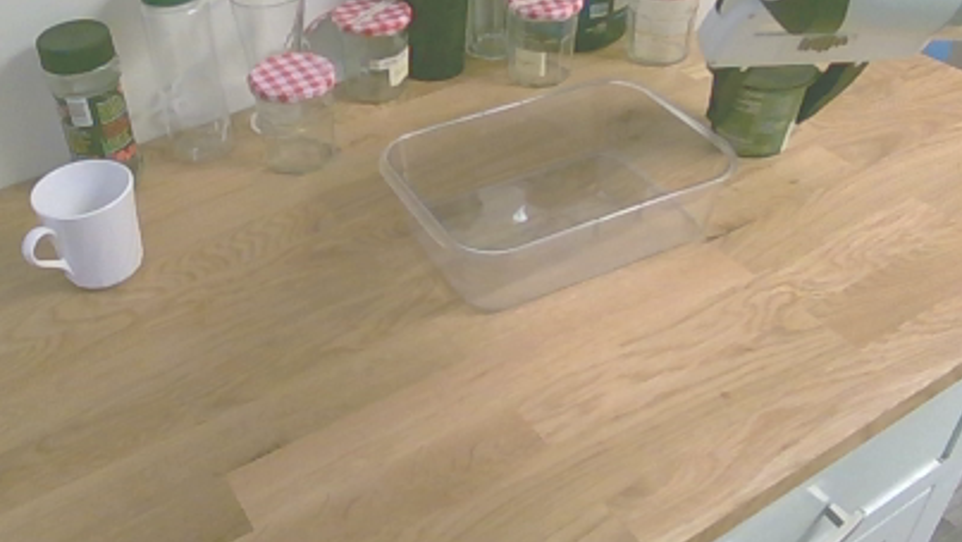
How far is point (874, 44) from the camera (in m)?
0.79
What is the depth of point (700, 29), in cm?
79.2
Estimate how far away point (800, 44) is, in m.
0.78
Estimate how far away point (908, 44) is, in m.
0.80
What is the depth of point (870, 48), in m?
0.80
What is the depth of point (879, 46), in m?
0.79
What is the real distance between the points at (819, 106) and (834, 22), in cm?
29.5
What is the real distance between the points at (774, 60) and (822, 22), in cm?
20.2
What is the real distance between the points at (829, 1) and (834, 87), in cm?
29.6
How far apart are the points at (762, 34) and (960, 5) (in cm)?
18.5
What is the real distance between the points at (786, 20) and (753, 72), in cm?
21.3
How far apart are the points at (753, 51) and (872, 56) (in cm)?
11.3
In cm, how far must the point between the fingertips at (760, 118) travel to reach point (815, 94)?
5.1
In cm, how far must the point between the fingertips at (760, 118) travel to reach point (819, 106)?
5.2
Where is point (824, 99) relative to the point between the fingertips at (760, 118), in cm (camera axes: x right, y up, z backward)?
4.5, 1.4, 3.4
